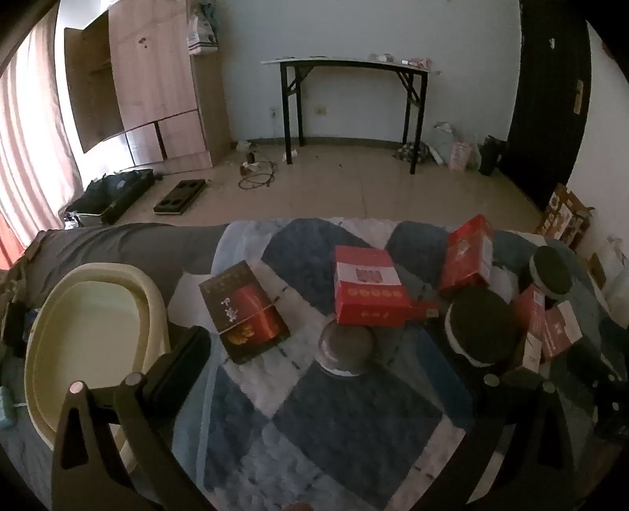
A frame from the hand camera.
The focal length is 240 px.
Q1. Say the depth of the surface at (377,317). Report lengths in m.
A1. ~0.190 m

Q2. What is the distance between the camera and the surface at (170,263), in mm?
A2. ~283 mm

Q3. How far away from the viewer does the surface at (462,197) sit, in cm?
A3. ~161.2 cm

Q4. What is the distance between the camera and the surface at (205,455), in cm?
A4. ~14.4 cm

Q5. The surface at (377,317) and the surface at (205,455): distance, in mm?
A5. ~194 mm

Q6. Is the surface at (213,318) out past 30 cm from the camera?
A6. No

